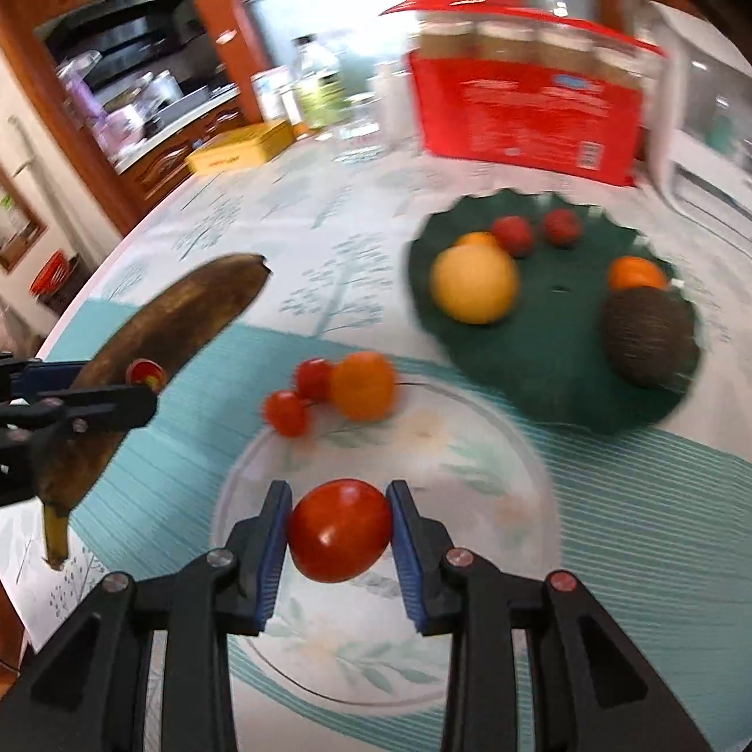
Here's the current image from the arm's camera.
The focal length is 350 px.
### Should the operator aim the camera further left or right to push the dark green scalloped plate at (544, 356) out of the frame sooner?
a. left b. right
a

### With pixel rows counted downward from the top edge, which has the smaller row number, the red tomato at (341, 523) or the yellow pear-shaped fruit at (473, 280)?
a. the red tomato b. the yellow pear-shaped fruit
b

### Does reaching the red tomato at (341, 523) with the camera take a longer move than reaching the smaller orange fruit at (364, 390)?
a. no b. yes
a

### To swap the places of the yellow pear-shaped fruit at (473, 280) and the red tomato at (341, 523), which way in the image must the yellow pear-shaped fruit at (473, 280) move, left or right?
a. right b. left
b

### To correct an aim that landed on the yellow pear-shaped fruit at (473, 280) when the red tomato at (341, 523) was the target, which way in the image should it move, right or left?
a. right b. left
b

